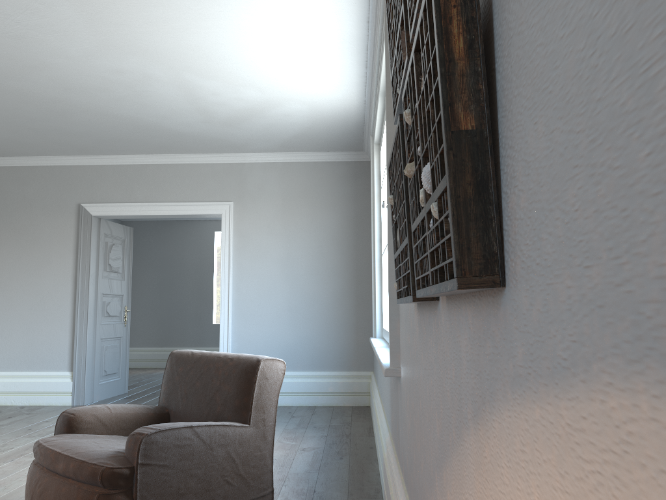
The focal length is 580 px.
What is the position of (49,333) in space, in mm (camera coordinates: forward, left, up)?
(6337, 3112, -959)

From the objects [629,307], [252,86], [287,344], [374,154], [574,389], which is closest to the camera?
[629,307]

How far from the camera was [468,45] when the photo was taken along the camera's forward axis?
0.71 m

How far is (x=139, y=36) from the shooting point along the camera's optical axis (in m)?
3.65

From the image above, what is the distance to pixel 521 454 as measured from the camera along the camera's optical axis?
620 millimetres

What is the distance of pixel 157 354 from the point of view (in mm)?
10246

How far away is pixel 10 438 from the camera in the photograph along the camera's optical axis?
462 cm

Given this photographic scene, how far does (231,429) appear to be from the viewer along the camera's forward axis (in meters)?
2.51

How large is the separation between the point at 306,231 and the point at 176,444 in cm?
416

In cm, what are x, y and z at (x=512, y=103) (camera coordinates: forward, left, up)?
(65, -20, 16)

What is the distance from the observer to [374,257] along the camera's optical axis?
16.2 ft

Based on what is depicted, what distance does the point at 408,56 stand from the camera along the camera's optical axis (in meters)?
1.29

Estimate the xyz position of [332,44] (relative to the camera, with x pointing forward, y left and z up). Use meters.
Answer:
(3.78, 0.00, 1.32)

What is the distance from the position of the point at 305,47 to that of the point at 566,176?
3.59 m

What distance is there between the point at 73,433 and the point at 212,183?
4.10 m

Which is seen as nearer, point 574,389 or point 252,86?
point 574,389

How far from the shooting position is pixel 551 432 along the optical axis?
524 mm

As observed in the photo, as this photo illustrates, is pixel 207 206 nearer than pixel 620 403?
No

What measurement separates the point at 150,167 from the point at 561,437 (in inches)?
256

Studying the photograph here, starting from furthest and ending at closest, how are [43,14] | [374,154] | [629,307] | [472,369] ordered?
[374,154] → [43,14] → [472,369] → [629,307]

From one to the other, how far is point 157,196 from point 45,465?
441 cm

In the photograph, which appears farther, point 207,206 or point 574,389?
point 207,206

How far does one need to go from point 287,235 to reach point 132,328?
209 inches
